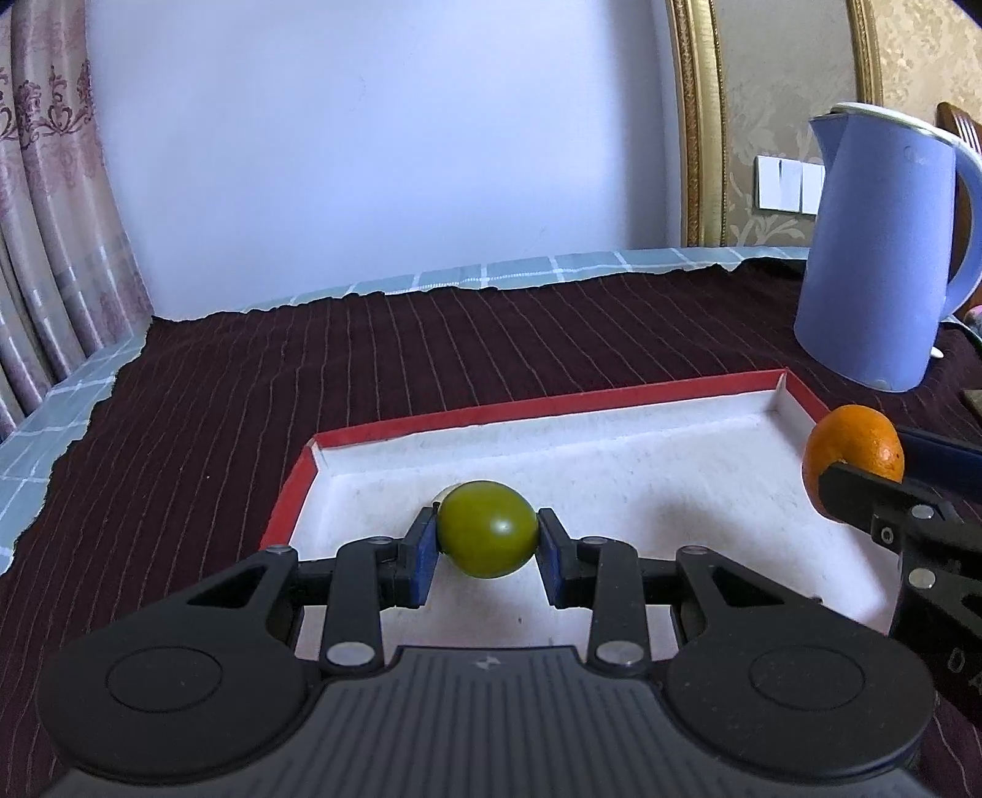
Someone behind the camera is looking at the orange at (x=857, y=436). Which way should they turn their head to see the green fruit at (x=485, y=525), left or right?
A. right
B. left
B
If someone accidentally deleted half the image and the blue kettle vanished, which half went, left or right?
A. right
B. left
A
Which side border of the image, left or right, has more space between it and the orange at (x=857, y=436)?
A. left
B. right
A
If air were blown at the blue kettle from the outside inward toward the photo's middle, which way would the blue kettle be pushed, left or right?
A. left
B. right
A
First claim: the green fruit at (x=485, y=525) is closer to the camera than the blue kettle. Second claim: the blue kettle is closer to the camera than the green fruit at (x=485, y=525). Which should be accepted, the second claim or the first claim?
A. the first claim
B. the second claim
A
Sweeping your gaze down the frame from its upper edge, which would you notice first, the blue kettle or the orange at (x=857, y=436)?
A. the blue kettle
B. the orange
A
